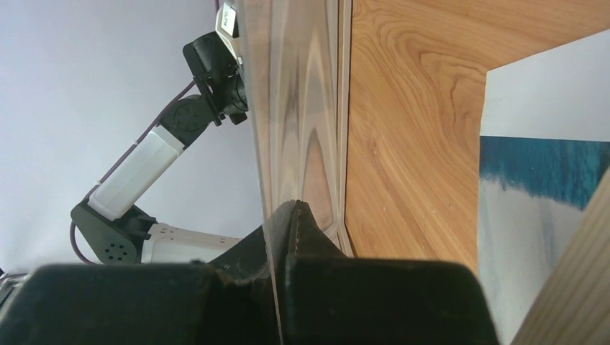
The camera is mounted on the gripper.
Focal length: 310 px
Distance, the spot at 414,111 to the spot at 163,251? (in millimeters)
roughly 487 millimeters
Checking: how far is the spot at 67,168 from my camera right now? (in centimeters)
roughly 75.9 centimeters
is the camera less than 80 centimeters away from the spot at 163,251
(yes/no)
yes
